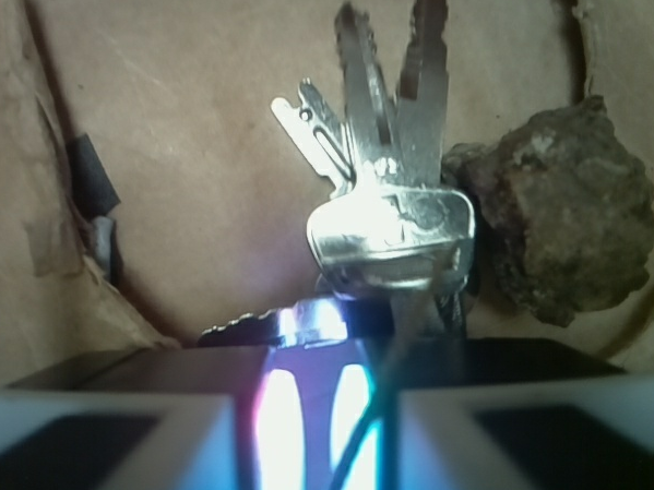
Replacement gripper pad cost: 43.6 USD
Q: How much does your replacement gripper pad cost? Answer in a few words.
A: 43.6 USD
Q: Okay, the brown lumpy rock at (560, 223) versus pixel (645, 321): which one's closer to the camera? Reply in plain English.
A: Of the brown lumpy rock at (560, 223) and pixel (645, 321), the shallower in depth is the brown lumpy rock at (560, 223).
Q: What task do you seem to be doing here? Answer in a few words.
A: Picking up a bunch of keys
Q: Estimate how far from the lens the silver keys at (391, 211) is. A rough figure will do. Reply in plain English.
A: The silver keys at (391, 211) is at a depth of 62 millimeters.
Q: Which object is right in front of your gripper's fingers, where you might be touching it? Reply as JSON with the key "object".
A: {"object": "bunch of keys"}
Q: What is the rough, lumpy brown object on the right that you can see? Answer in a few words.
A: A rock
